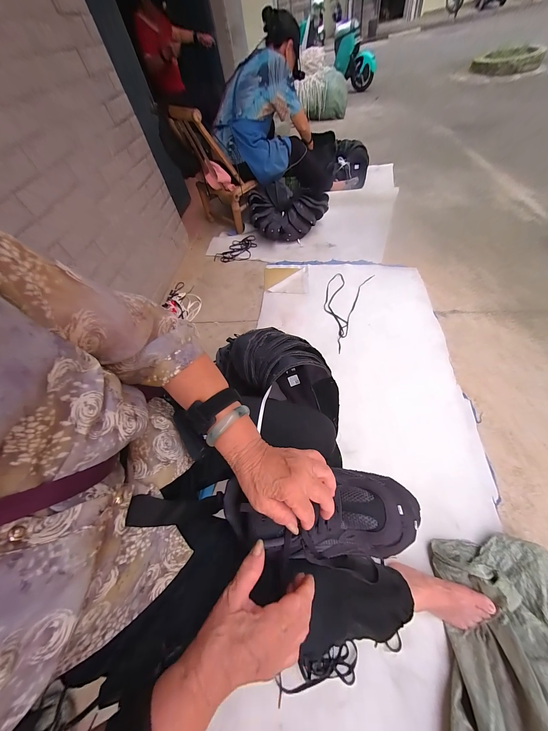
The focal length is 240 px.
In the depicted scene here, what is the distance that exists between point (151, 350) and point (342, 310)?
0.948 m

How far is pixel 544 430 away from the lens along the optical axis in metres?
0.733

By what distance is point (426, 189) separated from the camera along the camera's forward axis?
150.8cm

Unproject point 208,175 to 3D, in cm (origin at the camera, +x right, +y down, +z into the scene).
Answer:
(-37.0, -106.7, 134.0)

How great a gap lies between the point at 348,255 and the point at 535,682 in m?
1.424

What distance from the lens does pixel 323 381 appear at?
24.26 inches

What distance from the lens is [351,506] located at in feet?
1.045

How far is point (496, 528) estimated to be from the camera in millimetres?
609

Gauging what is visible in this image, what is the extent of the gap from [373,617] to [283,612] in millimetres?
233

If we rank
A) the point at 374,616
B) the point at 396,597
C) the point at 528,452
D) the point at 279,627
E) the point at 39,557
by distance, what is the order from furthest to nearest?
the point at 528,452
the point at 396,597
the point at 374,616
the point at 279,627
the point at 39,557

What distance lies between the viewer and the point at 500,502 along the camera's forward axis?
0.643m

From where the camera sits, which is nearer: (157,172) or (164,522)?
(164,522)

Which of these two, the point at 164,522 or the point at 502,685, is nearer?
the point at 164,522

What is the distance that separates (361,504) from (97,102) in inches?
60.39

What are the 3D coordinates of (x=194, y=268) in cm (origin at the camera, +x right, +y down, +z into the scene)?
(-45.4, -54.8, 135.4)

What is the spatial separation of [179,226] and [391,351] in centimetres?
132.8

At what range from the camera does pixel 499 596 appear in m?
0.508

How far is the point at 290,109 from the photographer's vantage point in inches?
49.16

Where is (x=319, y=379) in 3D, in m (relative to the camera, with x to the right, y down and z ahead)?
(0.114, 0.035, 0.601)

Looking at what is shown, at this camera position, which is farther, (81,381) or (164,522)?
(164,522)

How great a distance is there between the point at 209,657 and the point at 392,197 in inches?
75.30

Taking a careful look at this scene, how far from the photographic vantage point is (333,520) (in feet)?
1.043

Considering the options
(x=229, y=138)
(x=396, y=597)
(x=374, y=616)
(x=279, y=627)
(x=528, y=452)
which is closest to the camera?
(x=279, y=627)
